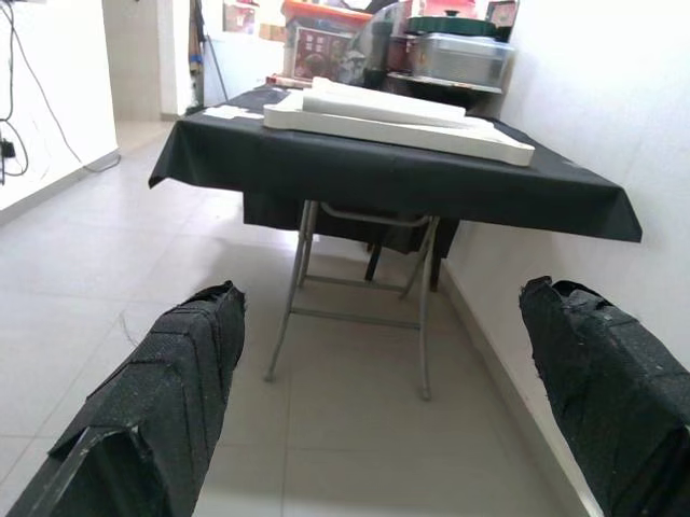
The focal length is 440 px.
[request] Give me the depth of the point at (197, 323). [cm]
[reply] Depth: 8.1 cm.
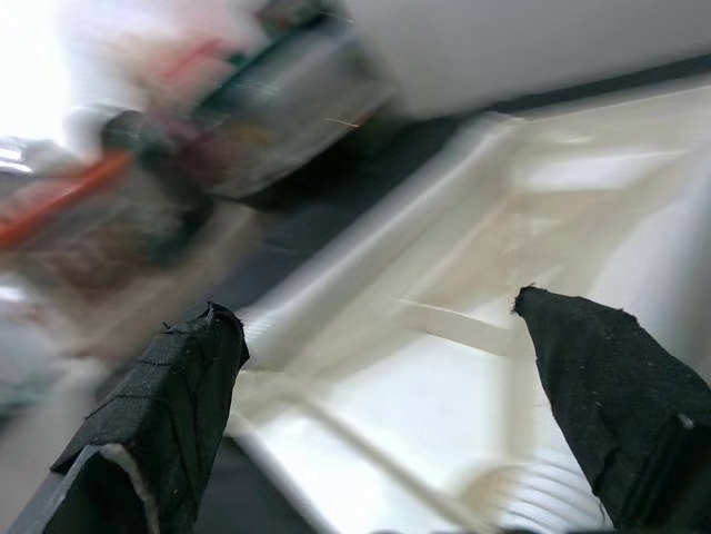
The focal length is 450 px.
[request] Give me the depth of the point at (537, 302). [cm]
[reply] Depth: 10.1 cm.
